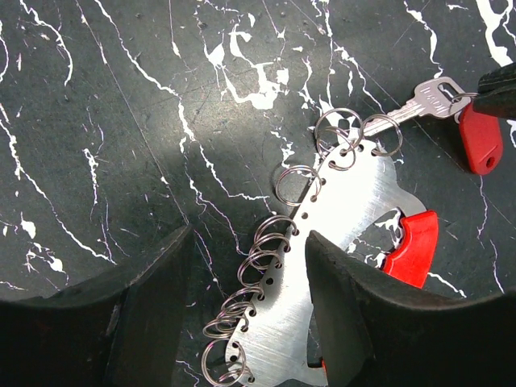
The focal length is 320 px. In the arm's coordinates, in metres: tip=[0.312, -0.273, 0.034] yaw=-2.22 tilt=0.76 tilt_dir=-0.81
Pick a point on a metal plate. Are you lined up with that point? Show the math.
Metal plate: pixel (355, 197)
Spot straight below the gripper: (244, 227)
Gap right in the image ≈ 0.060 m
Gap up in the image ≈ 0.015 m
Image right, in the arm's axes = (cos(yaw), sin(yaw)) = (cos(-2.22), sin(-2.22)) = (-0.605, -0.797)
Image up, in the arm's axes = (-sin(yaw), cos(yaw)) = (0.797, -0.605)
Move = gap right × image right + gap up × image up = 0.060 × (-0.605, -0.797) + 0.015 × (0.797, -0.605) = (-0.024, -0.057) m
Target = tip + move = (0.312, -0.273) + (-0.024, -0.057) = (0.288, -0.330) m
Length of the move = √((-0.024)² + (-0.057)²) = 0.062 m
Lined up (within 0.02 m)? 0.062 ≥ 0.02, so no
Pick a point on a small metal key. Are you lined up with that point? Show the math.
Small metal key: pixel (430, 101)
Spot straight below the gripper: (244, 227)
Gap right in the image ≈ 0.099 m
Gap up in the image ≈ 0.066 m
Image right, in the arm's axes = (cos(yaw), sin(yaw)) = (cos(-2.22), sin(-2.22)) = (-0.605, -0.797)
Image up, in the arm's axes = (-sin(yaw), cos(yaw)) = (0.797, -0.605)
Move = gap right × image right + gap up × image up = 0.099 × (-0.605, -0.797) + 0.066 × (0.797, -0.605) = (-0.007, -0.119) m
Target = tip + move = (0.312, -0.273) + (-0.007, -0.119) = (0.305, -0.392) m
Length of the move = √((-0.007)² + (-0.119)²) = 0.119 m
Lined up (within 0.02 m)? 0.119 ≥ 0.02, so no
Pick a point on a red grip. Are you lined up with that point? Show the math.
Red grip: pixel (409, 264)
Spot straight below the gripper: (244, 227)
Gap right in the image ≈ 0.093 m
Gap up in the image ≈ -0.023 m
Image right, in the arm's axes = (cos(yaw), sin(yaw)) = (cos(-2.22), sin(-2.22)) = (-0.605, -0.797)
Image up, in the arm's axes = (-sin(yaw), cos(yaw)) = (0.797, -0.605)
Move = gap right × image right + gap up × image up = 0.093 × (-0.605, -0.797) + (-0.023) × (0.797, -0.605) = (-0.075, -0.060) m
Target = tip + move = (0.312, -0.273) + (-0.075, -0.060) = (0.237, -0.333) m
Length of the move = √((-0.075)² + (-0.060)²) = 0.096 m
Lined up (within 0.02 m)? 0.096 ≥ 0.02, so no
